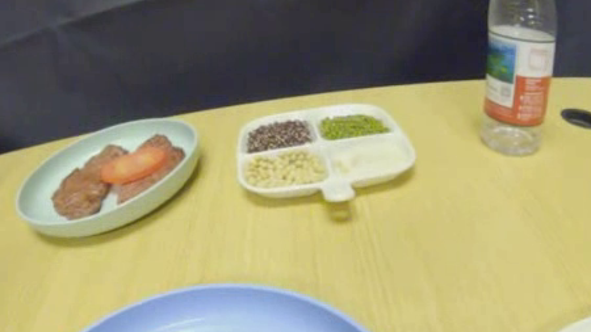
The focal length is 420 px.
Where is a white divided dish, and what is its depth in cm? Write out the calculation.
Location: (357, 162)
Endpoints: (238, 167), (409, 143)
Size in pixels = √((409 − 238)² + (167 − 143)²) = 173 px
Real size ≈ 16.6 cm
Distance = focal length × real size ÷ size in pixels = 420 × 16.6 ÷ 173 = 40.3 cm
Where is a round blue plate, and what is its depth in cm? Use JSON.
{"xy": [206, 323], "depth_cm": 23.7}
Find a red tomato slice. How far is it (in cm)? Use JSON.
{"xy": [137, 162], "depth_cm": 42.0}
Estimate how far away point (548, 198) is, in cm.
30.4
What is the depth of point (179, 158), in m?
0.424
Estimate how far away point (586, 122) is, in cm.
39.8
